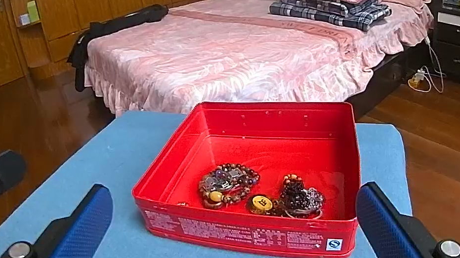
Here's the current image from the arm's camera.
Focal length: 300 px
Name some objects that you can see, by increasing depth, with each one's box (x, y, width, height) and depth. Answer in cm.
beaded bracelet: [199, 163, 61, 47], 38.6 cm
plaid folded blanket: [269, 2, 122, 30], 126.6 cm

